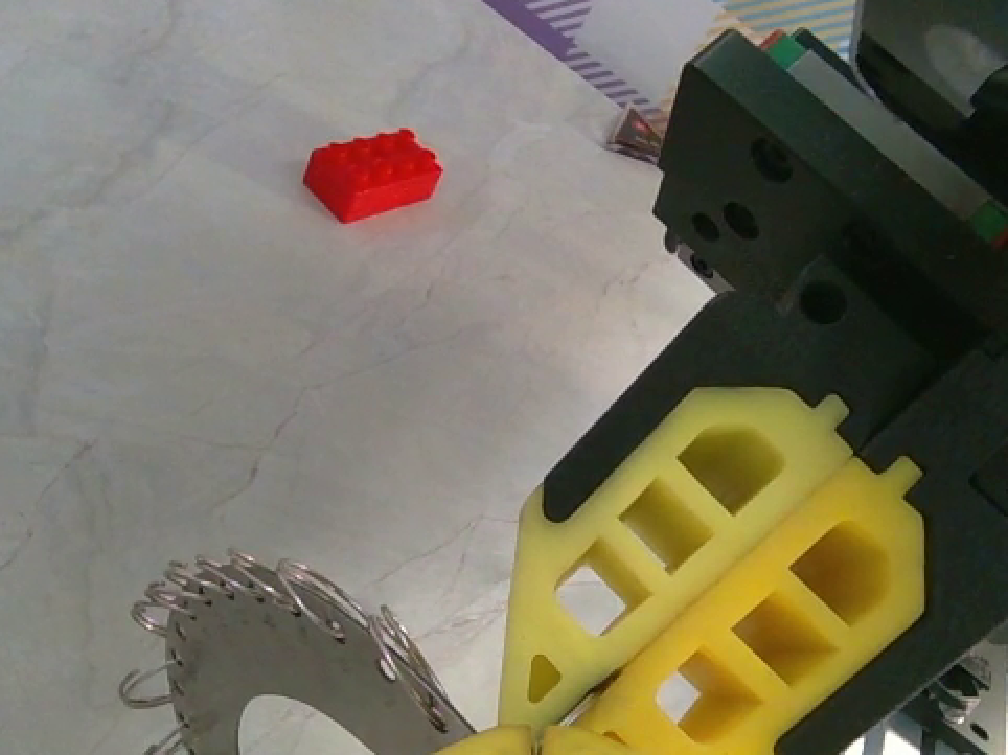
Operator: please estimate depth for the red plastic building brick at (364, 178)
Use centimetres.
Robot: 38.2 centimetres.
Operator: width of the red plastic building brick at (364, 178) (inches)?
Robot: 1.3 inches.
